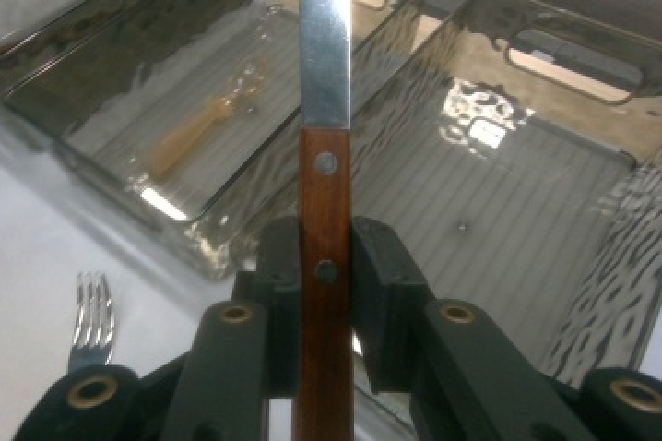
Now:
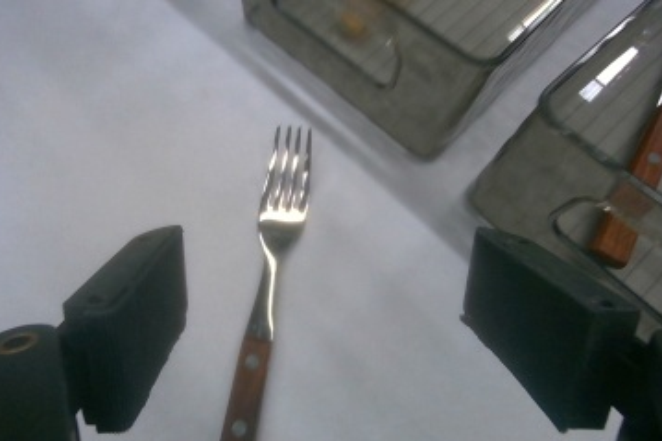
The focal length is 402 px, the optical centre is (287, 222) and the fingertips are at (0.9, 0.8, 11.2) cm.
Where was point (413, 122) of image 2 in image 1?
[191, 255]
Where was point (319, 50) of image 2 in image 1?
[114, 204]
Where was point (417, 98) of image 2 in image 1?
[175, 241]
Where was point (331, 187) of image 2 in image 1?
[136, 318]
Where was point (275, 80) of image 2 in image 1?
[94, 227]
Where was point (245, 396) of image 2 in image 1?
out of view
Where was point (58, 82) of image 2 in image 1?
out of view
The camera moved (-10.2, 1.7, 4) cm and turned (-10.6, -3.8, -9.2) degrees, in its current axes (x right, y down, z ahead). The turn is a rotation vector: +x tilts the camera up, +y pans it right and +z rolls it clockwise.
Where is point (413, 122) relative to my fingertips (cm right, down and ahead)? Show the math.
In image 1: (191, 255)
Lens distortion: small
Corrected for the turn = (191, 255) rotated by (10.6, 3.8, 9.2) degrees = (220, 167)
Parallax in x = 220 - 413 = -193 px
Pixels from centre = 220 - 287 = -67 px
Depth = (focal length * move right - pixels from centre * move ahead) / parallax = (402 * (-10.2) - (-67) * 4) / (-193) = (-4100.4 - (-268)) / (-193) = -3832.4 / (-193) = 19.9 cm
Right of the camera = (x - centre x) * depth / focal length = (413 - 287) * 19.9 / 402 = 6.2 cm
Down from the camera = (y - centre y) * depth / focal length = (122 - 222) * 19.9 / 402 = -5.0 cm
Offset = (right, down, depth) - fingertips = (6.2, -5.0, 19.9) - (0.9, 0.8, 11.2) = (5.3, -5.8, 8.7) cm
Between the fingers? no
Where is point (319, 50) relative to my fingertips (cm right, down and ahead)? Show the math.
In image 1: (114, 204)
Lens distortion: small
Corrected for the turn = (114, 204) rotated by (10.6, 3.8, 9.2) degrees = (151, 104)
Parallax in x = 151 - 319 = -168 px
Pixels from centre = 151 - 287 = -136 px
Depth = (focal length * move right - pixels from centre * move ahead) / parallax = (402 * (-10.2) - (-136) * 4) / (-168) = (-4100.4 - (-544)) / (-168) = -3556.4 / (-168) = 21.2 cm
Right of the camera = (x - centre x) * depth / focal length = (319 - 287) * 21.2 / 402 = 1.7 cm
Down from the camera = (y - centre y) * depth / focal length = (50 - 222) * 21.2 / 402 = -9.1 cm
Offset = (right, down, depth) - fingertips = (1.7, -9.1, 21.2) - (0.9, 0.8, 11.2) = (0.8, -9.9, 10.0) cm
Between the fingers? no
